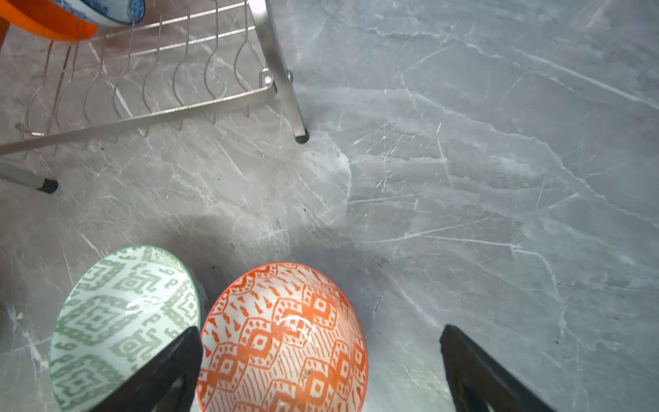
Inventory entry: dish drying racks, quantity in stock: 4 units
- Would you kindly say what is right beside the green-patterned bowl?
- An orange-red patterned bowl
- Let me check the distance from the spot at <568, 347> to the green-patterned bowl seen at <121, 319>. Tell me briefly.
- Roughly 37.5 centimetres.
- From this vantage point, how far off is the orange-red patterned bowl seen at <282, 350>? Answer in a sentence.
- I'd say 20.5 centimetres.
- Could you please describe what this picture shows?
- Two patterned bowls, one green and one orange-red, sit on a grey marbled surface near a metal wire rack holding more dishes, with dark gripper fingers at the bottom edge.
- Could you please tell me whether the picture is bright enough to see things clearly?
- Yes, the lighting is bright enough to see things clearly.
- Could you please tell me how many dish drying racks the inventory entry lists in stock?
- 4 units
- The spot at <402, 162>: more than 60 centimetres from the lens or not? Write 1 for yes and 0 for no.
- 0
